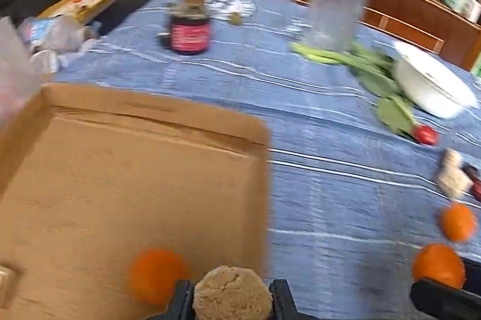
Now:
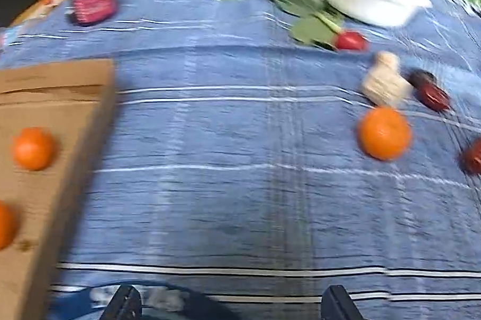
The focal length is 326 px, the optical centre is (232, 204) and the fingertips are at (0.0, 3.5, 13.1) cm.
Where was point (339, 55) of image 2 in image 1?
[419, 147]
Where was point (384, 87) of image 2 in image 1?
[455, 183]
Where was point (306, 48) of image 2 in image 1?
[395, 136]
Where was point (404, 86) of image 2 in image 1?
[466, 182]
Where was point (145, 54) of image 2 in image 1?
[264, 111]
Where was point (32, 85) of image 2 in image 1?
[156, 116]
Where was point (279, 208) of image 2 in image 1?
[402, 276]
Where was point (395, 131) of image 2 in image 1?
[468, 223]
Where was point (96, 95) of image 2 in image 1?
[241, 149]
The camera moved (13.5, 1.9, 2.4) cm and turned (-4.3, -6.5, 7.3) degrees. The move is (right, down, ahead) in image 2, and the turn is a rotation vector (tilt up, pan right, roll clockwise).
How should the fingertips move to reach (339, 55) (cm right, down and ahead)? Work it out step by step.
In image 1: (419, 147)
Lens distortion: too large to triangulate
Depth by eye ≈ 25.9 cm
Right of the camera ≈ 9.6 cm
Down from the camera ≈ -13.3 cm
From the fingertips = (right, down, depth) − fingertips = (9.6, -13.3, 25.9) − (0.0, 3.5, 13.1) = (9.6, -16.8, 12.8) cm
Would the fingertips close on that exact spot? no
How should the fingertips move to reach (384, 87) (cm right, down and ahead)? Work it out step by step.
In image 1: (455, 183)
Lens distortion: too large to triangulate
Depth by eye ≈ 21.9 cm
Right of the camera ≈ 11.7 cm
Down from the camera ≈ -8.9 cm
From the fingertips = (right, down, depth) − fingertips = (11.7, -8.9, 21.9) − (0.0, 3.5, 13.1) = (11.7, -12.4, 8.8) cm
Would the fingertips close on that exact spot? no
